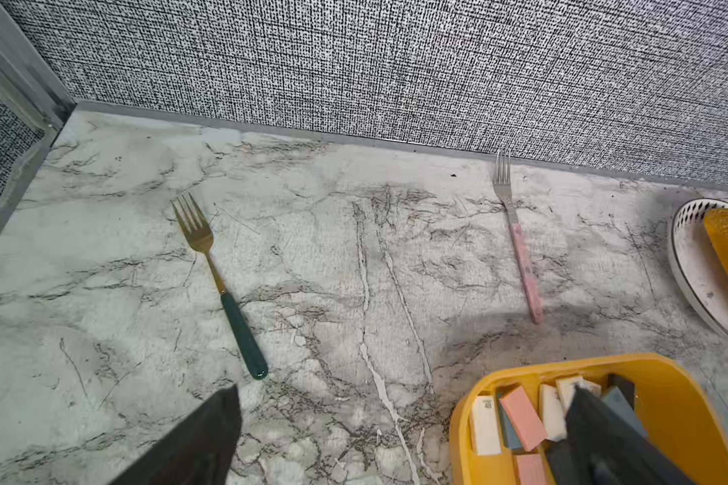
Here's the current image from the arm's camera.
Query: The green-handled fork near column 193, row 224 right of the gripper? Yes or no?
Result: no
Query: What's the planar correction from the current tool axis to the shallow yellow plastic tub near column 673, row 409? Roughly is fine.
Result: That's 262 mm to the right and 209 mm down.
Query: Tell me the sideways offset of the black eraser near column 616, row 380 relative to the end effector. Roughly is fine.
Result: Probably 215 mm to the right.
Query: gripper to the pink-handled fork near column 503, row 164: go left or go right?
Result: Right.
